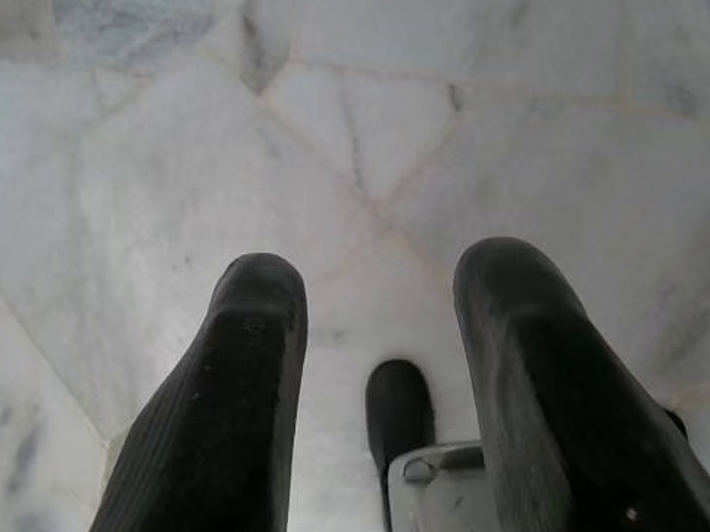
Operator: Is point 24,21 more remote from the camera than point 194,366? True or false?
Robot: True.
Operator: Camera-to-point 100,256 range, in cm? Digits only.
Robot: 68.3
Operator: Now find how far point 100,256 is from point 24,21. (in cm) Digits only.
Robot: 31.2
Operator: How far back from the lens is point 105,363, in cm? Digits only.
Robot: 67.2
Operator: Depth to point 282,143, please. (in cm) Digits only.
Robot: 68.4
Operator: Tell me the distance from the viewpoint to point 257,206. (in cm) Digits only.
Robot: 67.9
